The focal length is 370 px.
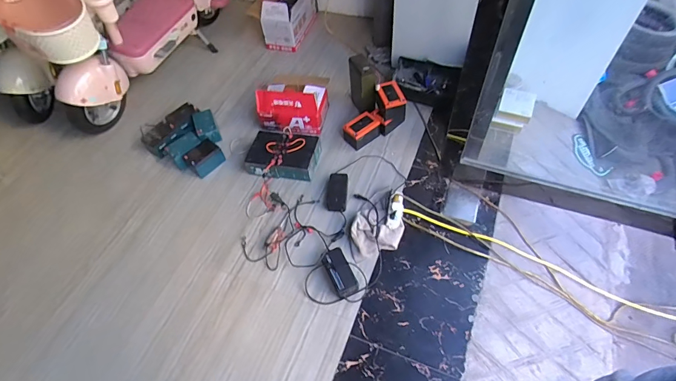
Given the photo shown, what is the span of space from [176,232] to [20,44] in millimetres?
918

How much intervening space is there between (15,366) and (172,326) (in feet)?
1.703

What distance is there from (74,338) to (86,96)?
104.2 cm

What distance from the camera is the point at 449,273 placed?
54.65 inches

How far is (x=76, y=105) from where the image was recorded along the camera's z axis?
167.2 centimetres

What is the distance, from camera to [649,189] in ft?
5.790

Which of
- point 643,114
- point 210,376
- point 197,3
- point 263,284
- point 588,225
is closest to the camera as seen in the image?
point 210,376

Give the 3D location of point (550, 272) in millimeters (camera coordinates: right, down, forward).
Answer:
(833, 320, 1461)

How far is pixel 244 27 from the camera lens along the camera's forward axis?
95.29 inches

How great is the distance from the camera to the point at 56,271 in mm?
1465

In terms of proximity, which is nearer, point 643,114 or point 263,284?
point 263,284

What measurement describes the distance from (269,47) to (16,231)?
153.4 cm

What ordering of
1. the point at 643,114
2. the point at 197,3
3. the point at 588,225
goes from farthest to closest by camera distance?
1. the point at 197,3
2. the point at 643,114
3. the point at 588,225

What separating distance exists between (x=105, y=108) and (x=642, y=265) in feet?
8.360

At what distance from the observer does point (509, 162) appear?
1706mm

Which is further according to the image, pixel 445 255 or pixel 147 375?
pixel 445 255

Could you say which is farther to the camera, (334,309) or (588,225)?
(588,225)

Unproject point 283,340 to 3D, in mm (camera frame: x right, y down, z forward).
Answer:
(-185, 512, 1272)

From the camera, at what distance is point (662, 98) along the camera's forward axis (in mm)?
1904

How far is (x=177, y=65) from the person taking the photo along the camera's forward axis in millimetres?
2152

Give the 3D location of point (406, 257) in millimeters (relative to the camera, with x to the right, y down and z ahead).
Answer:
(264, 257, 1429)

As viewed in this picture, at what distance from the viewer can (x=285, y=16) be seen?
206.2 cm

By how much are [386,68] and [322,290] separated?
1331 millimetres
